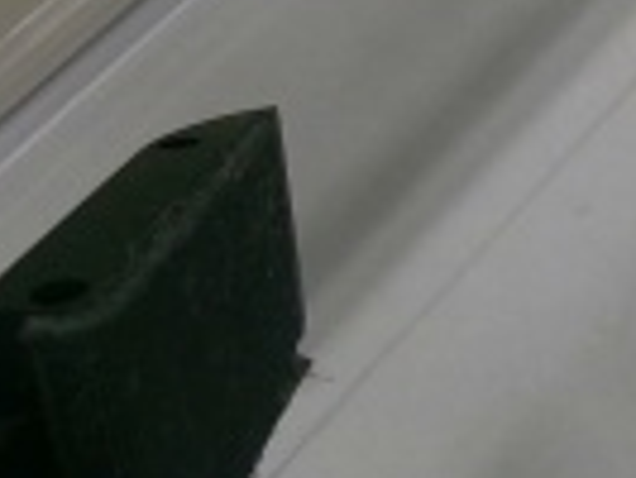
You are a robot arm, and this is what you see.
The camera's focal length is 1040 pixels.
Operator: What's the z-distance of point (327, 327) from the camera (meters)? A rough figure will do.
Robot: 0.17
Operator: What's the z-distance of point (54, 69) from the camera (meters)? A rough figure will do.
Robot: 0.20
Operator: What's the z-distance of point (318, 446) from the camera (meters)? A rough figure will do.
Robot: 0.16
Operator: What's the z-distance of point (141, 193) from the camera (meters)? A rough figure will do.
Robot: 0.10
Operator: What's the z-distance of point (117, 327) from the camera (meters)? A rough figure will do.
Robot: 0.08
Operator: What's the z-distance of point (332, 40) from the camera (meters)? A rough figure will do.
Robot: 0.19
